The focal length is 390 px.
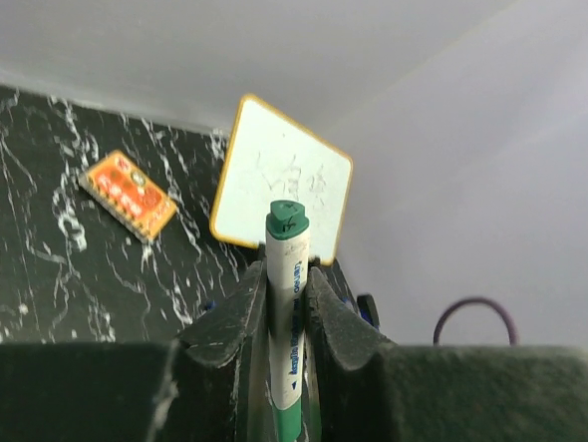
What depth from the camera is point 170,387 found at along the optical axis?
37mm

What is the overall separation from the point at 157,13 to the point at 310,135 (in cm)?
29.7

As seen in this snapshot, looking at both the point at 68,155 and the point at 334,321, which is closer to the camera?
the point at 334,321

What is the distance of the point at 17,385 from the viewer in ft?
0.103

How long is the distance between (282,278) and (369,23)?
0.603m

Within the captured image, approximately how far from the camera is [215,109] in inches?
26.08

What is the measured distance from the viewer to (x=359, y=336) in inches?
3.12

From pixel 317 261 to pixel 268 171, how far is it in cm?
19.4

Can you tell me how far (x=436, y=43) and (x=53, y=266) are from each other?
28.86 inches

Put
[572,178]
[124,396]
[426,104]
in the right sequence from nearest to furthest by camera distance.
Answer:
[124,396], [572,178], [426,104]

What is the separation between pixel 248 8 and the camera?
0.495 m

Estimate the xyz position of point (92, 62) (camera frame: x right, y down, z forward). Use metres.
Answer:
(-0.246, -0.193, 0.472)

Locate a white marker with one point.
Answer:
(287, 321)

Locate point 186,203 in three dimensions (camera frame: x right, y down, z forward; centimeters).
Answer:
(-15.4, -2.6, 56.3)

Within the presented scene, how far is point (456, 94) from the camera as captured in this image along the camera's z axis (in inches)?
29.66

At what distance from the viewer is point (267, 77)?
2.102 feet

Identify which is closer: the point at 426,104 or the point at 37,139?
the point at 37,139

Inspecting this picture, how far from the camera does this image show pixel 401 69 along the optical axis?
0.785 meters
